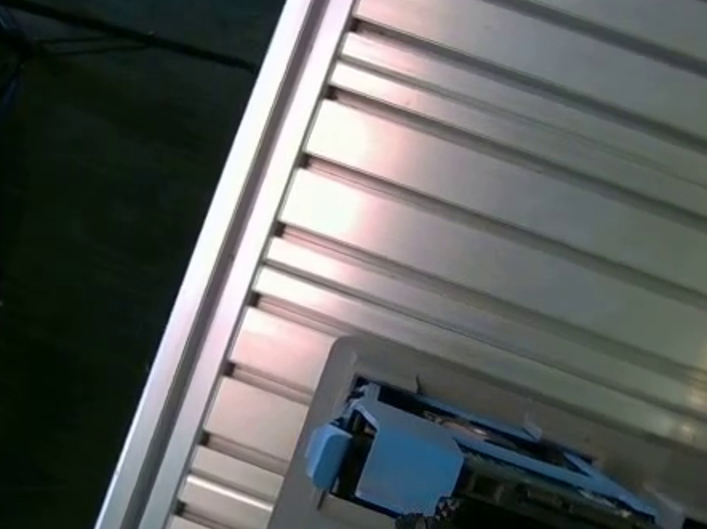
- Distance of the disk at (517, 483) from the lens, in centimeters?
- Around 17.9 cm.
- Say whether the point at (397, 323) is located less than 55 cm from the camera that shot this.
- Yes.
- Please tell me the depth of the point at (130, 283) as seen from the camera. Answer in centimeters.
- About 118.9 cm.
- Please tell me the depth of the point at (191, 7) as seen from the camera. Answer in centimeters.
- I'd say 123.7 cm.
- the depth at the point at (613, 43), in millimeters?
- Approximately 338 mm.
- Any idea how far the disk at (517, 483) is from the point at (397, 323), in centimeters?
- The distance is about 16.2 cm.
